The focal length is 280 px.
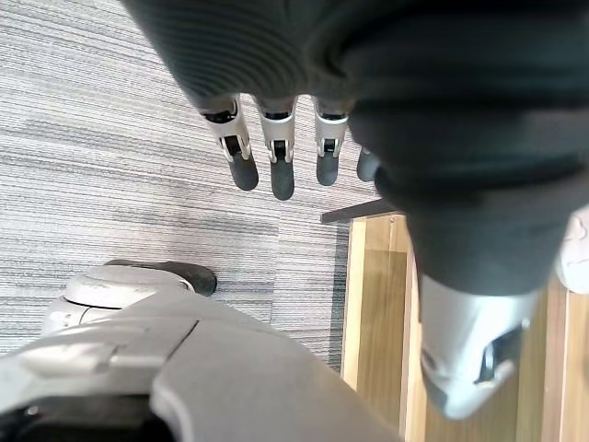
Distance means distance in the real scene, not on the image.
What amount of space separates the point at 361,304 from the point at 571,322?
0.329 metres

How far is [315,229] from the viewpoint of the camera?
1.975ft

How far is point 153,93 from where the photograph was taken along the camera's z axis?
493mm

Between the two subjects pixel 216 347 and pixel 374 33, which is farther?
pixel 216 347

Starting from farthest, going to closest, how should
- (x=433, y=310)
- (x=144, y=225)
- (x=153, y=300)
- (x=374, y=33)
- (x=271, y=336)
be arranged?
(x=144, y=225)
(x=153, y=300)
(x=271, y=336)
(x=433, y=310)
(x=374, y=33)

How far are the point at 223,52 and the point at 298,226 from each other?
526mm

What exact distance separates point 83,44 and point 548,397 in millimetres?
754

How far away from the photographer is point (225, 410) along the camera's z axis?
0.060m

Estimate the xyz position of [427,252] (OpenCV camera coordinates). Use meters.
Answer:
(0.027, 0.005, 0.060)

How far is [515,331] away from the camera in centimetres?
6.1

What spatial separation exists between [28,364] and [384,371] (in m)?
0.546

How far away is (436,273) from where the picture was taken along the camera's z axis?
62 mm

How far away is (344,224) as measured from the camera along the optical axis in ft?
2.059

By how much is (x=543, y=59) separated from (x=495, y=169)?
1.6 centimetres

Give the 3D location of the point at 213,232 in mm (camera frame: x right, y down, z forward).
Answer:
(-169, 8, 526)

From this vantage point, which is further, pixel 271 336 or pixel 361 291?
pixel 361 291

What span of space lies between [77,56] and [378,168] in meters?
0.614

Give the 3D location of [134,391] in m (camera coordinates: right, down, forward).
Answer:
(-0.043, 0.041, 0.070)

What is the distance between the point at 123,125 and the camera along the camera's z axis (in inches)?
18.73

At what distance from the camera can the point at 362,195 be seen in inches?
25.45

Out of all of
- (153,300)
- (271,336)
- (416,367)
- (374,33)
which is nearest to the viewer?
(374,33)

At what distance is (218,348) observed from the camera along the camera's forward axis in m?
0.083

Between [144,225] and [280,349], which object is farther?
[144,225]
